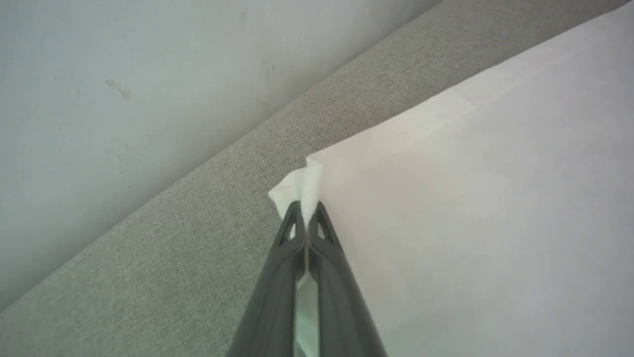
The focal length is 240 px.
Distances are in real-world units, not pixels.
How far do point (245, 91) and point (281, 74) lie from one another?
37 mm

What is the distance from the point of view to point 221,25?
0.160 metres

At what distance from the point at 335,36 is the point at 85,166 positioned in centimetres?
23.8

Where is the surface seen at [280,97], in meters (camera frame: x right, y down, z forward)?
(-0.036, -0.076, 0.251)

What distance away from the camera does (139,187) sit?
0.774 ft

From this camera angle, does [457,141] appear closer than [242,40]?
Yes

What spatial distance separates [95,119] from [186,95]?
62 millimetres

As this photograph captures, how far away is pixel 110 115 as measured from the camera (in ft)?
0.545

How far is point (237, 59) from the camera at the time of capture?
0.617ft

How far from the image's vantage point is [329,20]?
0.208m

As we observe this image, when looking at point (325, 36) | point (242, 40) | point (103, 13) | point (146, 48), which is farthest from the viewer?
point (325, 36)

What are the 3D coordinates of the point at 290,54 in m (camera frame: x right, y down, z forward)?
(-0.022, -0.103, 0.214)

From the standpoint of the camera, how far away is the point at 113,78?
0.148m

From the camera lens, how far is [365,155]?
0.478ft

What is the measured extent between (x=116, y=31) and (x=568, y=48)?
0.958ft

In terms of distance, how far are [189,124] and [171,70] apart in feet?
0.185

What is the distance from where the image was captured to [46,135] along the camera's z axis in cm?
15.0

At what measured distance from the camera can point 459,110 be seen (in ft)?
0.487

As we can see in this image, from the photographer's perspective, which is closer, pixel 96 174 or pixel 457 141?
pixel 457 141

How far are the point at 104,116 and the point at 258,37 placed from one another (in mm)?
122

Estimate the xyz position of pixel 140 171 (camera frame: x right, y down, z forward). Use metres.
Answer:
(-0.162, 0.001, 0.224)

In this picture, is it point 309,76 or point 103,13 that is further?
point 309,76

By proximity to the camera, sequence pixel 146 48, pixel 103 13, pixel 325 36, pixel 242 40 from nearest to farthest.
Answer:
pixel 103 13 < pixel 146 48 < pixel 242 40 < pixel 325 36
